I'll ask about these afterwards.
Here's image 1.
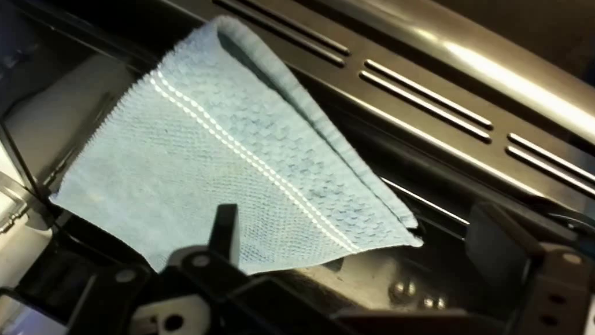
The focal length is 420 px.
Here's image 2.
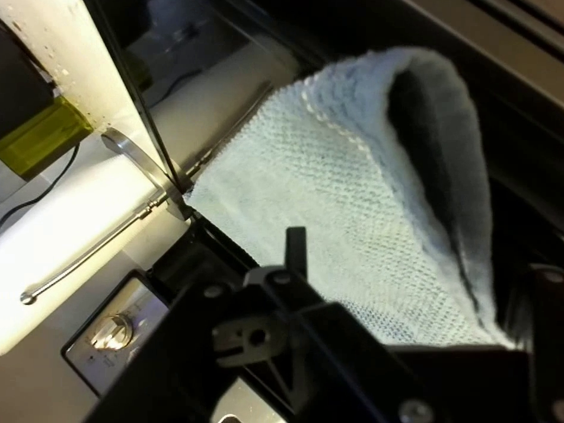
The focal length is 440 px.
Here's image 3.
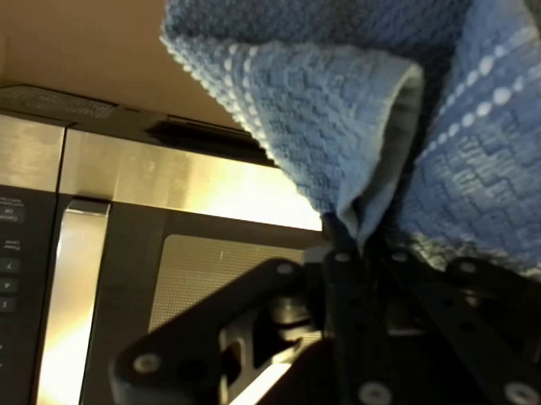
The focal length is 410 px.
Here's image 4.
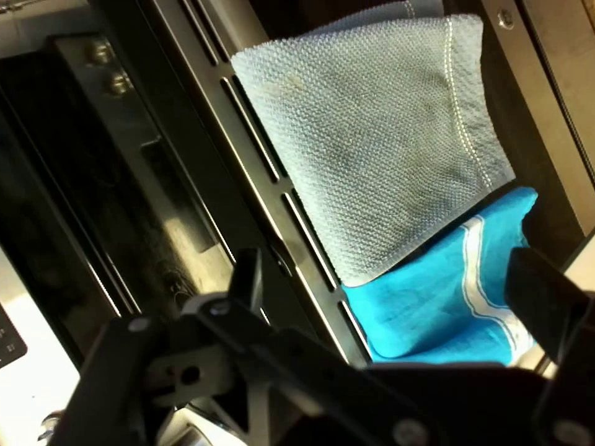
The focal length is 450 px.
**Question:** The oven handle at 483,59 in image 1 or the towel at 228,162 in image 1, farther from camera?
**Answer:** the towel

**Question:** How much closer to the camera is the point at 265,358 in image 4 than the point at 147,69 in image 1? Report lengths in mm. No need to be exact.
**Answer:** 188mm

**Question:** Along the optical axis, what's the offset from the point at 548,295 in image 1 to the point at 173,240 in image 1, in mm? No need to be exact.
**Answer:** 384mm

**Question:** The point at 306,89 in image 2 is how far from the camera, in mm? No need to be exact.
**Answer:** 175mm

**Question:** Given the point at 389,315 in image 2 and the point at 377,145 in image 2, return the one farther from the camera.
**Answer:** the point at 389,315 in image 2

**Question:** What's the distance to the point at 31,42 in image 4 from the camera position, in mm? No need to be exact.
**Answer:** 852mm

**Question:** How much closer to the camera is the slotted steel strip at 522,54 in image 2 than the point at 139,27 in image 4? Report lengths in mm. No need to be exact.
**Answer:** 212mm

